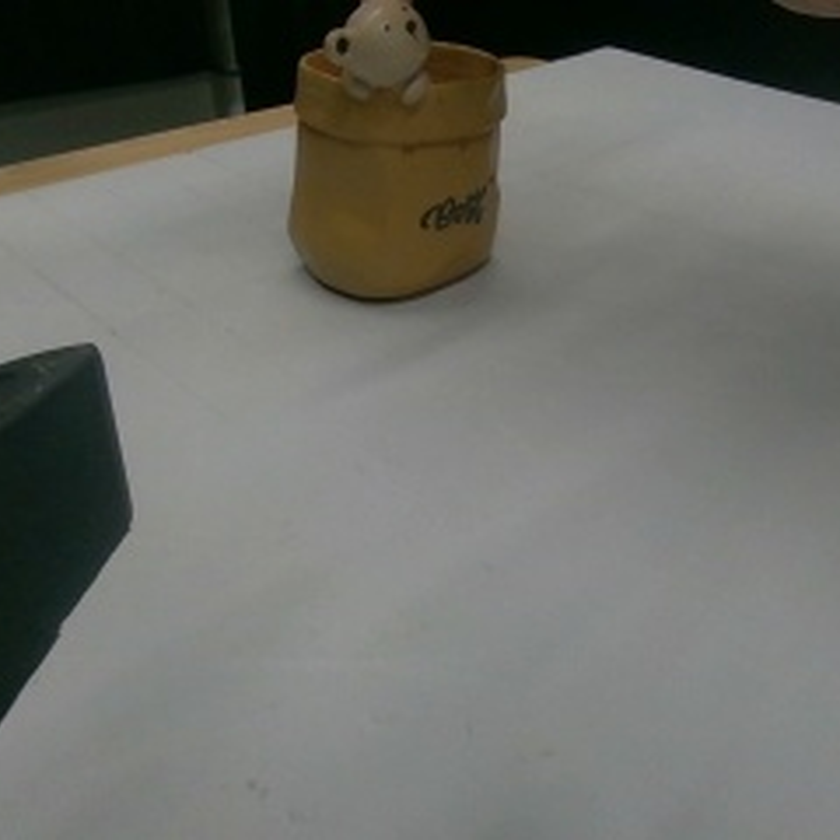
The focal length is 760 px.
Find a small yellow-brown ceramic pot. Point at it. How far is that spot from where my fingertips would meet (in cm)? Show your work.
Where the fingertips would meet: pixel (496, 387), depth ~ 10.8 cm
Small yellow-brown ceramic pot: pixel (397, 169), depth ~ 26.2 cm
Ahead = object depth - fingertip depth = 26.2 - 10.8 = 15.4 cm
Right of the fingertips ~ -2.7 cm
Down from the fingertips ~ -8.2 cm
Total distance = sqrt(ahead**2 + right**2 + down**2) = sqrt(15.4**2 + (-2.7)**2 + (-8.2)**2) = 17.7 cm
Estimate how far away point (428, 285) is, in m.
0.30
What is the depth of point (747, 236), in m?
0.36
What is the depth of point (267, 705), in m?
0.16
